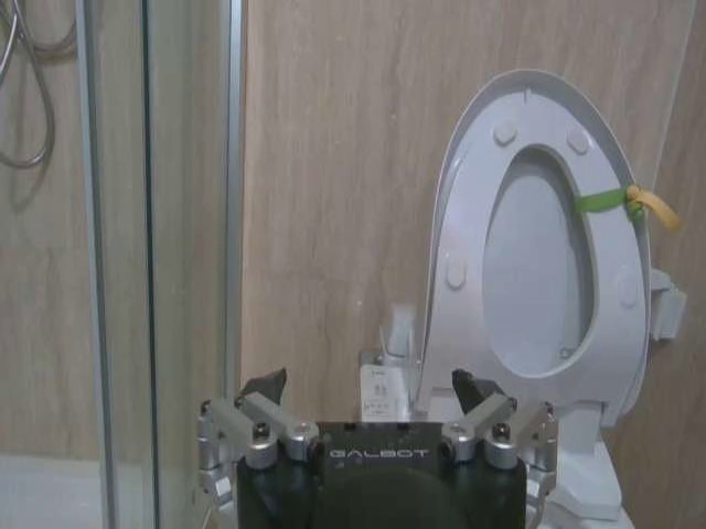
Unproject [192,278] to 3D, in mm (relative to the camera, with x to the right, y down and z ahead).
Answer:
(-338, 14, 736)

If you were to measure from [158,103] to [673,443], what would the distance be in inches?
47.89

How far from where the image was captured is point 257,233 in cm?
90.9

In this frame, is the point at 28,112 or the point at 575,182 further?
the point at 28,112

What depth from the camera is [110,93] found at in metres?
0.508

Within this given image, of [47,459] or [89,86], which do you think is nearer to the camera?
[89,86]

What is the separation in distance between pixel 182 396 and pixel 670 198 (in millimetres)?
1189

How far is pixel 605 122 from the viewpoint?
62.3cm

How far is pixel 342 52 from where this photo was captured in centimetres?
84.1

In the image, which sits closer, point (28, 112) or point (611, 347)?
point (611, 347)

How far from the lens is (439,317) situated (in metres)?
0.579

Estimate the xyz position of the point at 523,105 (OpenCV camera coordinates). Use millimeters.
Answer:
(295, -217, 630)

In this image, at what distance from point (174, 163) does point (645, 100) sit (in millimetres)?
1095

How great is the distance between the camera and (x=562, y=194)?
2.097ft

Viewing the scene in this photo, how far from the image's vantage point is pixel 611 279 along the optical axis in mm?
593

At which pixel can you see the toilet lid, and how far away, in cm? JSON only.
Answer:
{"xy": [530, 231], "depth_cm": 65.0}

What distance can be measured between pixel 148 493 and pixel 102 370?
0.543 ft

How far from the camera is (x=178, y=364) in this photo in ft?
2.218
